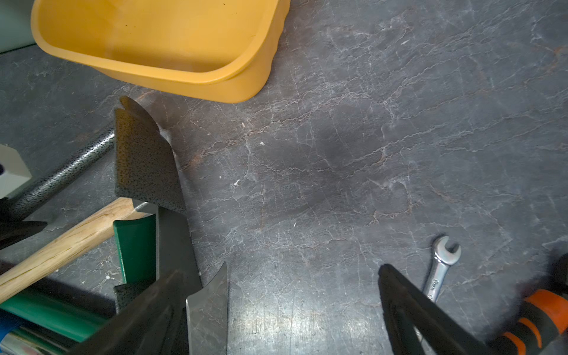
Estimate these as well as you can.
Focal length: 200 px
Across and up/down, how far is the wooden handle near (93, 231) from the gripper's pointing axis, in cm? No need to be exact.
Left by 18 cm / down by 5 cm
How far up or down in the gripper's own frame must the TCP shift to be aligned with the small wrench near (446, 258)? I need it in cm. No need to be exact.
Down by 5 cm
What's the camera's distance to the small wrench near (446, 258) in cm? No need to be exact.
Roughly 17 cm
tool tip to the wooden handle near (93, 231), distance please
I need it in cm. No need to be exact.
Roughly 21 cm
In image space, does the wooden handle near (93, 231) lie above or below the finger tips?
Above
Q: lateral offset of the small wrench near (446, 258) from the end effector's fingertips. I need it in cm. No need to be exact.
Right by 14 cm
